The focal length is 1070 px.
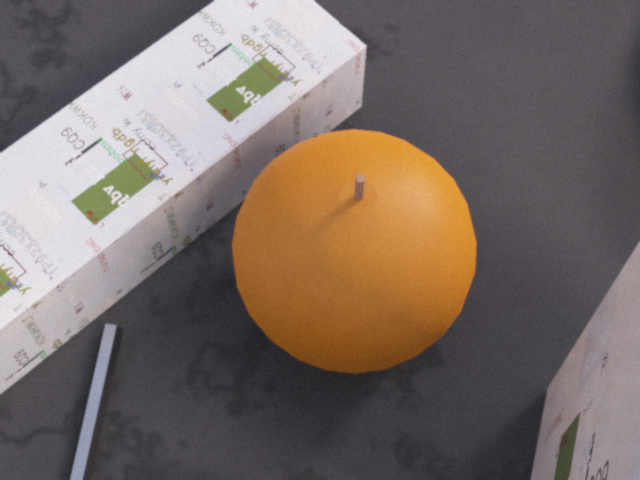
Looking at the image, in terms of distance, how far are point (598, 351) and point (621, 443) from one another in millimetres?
53

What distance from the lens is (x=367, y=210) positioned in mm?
281

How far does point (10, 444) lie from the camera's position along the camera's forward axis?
31.9cm

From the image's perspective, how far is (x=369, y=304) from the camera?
280mm

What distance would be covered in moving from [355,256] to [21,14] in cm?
18.5

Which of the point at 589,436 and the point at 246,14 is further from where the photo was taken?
the point at 246,14

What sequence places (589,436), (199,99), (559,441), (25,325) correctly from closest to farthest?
(589,436) → (559,441) → (25,325) → (199,99)

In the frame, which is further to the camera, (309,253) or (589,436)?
(309,253)

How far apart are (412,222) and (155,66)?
106 mm

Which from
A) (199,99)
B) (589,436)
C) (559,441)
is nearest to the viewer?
(589,436)

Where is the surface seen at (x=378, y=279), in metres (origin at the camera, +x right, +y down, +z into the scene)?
(0.015, 0.010, 0.279)

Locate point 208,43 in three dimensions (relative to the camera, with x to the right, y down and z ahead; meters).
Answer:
(-0.036, -0.063, 0.341)

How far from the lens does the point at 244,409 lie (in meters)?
0.324

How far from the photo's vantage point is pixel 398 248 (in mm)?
280

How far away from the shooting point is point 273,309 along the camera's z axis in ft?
0.950

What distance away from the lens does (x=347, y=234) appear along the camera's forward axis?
279 mm

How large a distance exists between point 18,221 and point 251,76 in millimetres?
84

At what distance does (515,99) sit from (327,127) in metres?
0.068

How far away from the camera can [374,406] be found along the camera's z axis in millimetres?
325

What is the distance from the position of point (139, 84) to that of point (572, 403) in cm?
16.3

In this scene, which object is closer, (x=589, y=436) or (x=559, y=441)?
(x=589, y=436)

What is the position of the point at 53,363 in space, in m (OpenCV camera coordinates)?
(-0.083, 0.038, 0.330)

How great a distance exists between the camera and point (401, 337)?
0.947 ft
